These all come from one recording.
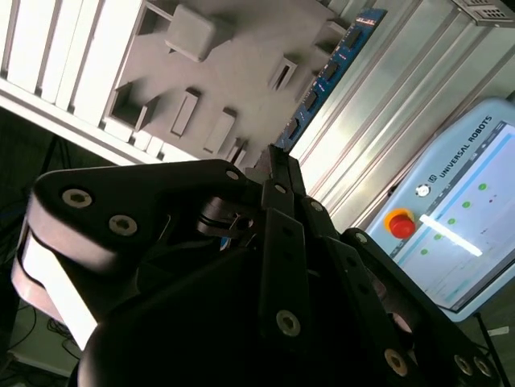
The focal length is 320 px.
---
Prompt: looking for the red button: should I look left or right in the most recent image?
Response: right

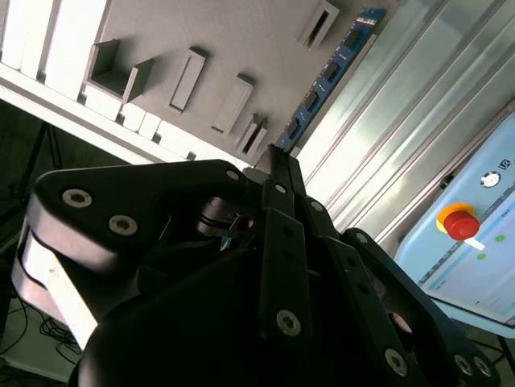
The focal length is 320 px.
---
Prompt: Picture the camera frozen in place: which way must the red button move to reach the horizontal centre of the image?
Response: left

